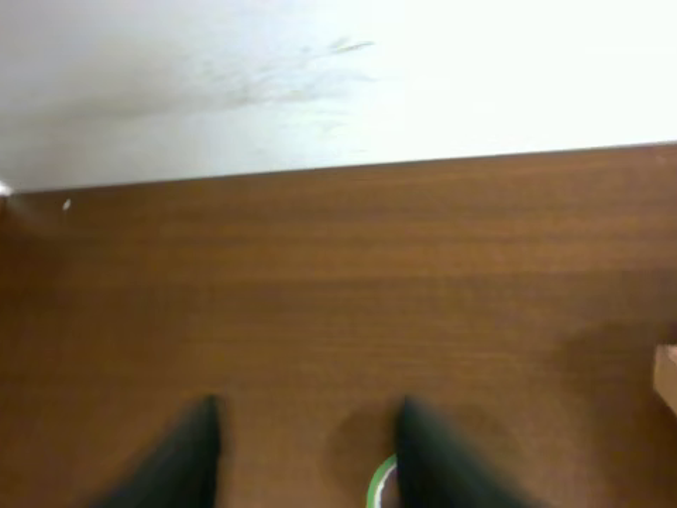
> Please report the distance between the lens and the spot at (282, 198). Answer in cm.
56.0 cm from the camera.
> Work out how far the spot at (492, 345) is from the camera's viewpoint. Answer in cm.
It's about 44.4 cm away.
> How far does the spot at (268, 459) lie from the point of view of this shot in cm?
42.7 cm from the camera.
> From this vantage point, how far off is the spot at (150, 378) in cm?
The spot at (150, 378) sits about 48.1 cm away.
